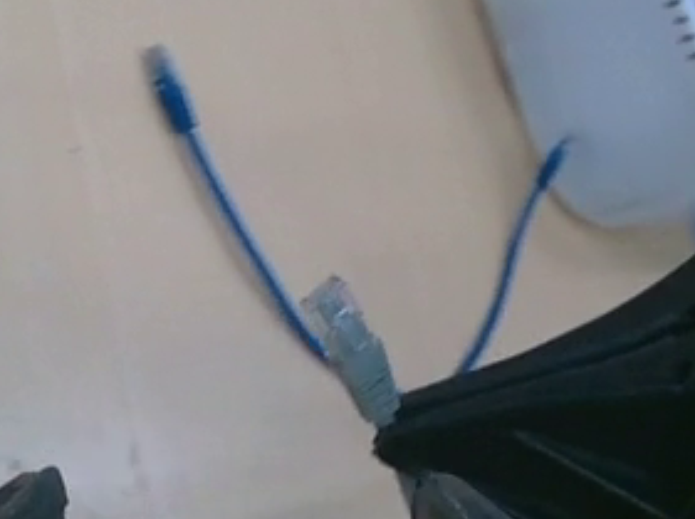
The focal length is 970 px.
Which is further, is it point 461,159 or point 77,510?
point 461,159

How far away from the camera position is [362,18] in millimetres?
624

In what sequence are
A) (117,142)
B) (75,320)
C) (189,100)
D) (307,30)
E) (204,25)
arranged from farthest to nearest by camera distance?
(307,30), (204,25), (189,100), (117,142), (75,320)

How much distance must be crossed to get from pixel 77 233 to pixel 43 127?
4.9cm

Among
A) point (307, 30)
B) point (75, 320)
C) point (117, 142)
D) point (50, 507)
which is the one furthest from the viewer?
point (307, 30)

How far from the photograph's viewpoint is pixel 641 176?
0.663 m

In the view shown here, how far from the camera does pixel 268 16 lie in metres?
0.561

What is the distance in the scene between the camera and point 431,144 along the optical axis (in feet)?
2.053

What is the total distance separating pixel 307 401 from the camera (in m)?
0.469

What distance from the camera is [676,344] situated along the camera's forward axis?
0.244 m

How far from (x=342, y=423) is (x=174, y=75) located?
0.189m

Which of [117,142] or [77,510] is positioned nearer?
[77,510]

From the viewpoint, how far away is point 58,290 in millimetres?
394

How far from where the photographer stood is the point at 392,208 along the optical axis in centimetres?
57.4

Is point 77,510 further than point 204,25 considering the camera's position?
No

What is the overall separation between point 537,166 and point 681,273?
0.454 meters

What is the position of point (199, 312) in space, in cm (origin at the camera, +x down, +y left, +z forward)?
(2.5, 6.9, 44.2)

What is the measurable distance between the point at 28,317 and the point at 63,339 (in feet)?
0.055

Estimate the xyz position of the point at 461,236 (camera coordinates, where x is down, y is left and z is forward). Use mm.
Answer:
(-13, -69, 613)

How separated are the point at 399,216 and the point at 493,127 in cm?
14.7

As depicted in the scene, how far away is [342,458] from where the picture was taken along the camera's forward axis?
47.0 centimetres

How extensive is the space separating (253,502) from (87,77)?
20.9 centimetres

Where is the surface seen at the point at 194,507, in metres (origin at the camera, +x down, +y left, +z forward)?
(0.105, 0.065, 0.400)
